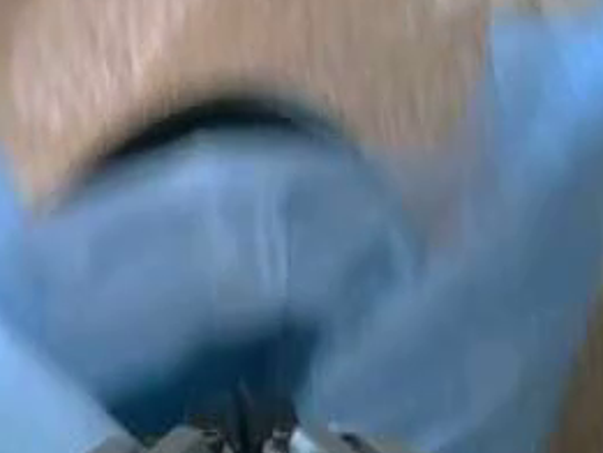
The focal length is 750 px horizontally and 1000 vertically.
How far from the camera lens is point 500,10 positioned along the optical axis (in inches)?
25.04

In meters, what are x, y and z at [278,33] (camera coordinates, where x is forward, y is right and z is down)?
(0.747, -0.025, -0.144)

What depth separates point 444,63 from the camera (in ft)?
2.100

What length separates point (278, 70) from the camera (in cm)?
72.1

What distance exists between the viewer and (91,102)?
0.843 meters

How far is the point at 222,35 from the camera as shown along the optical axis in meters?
0.784

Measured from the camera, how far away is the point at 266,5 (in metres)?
0.769

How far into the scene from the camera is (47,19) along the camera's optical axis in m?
0.960

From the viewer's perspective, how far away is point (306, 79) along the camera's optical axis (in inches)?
27.68

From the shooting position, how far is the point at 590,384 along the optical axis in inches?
19.41

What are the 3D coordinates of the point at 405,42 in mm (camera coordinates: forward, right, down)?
(667, 87, -120)
